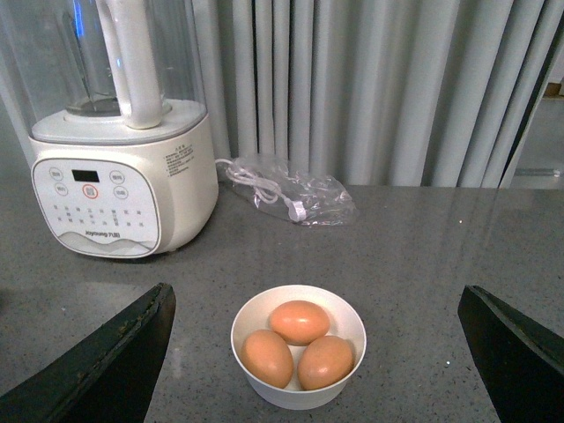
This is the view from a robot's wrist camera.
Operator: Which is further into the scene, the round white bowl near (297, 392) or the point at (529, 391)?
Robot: the round white bowl near (297, 392)
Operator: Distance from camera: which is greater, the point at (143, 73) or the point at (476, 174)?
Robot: the point at (476, 174)
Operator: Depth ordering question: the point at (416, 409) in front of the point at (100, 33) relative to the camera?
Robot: yes
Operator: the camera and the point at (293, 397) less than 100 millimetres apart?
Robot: no
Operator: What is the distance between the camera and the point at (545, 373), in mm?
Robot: 71 millimetres
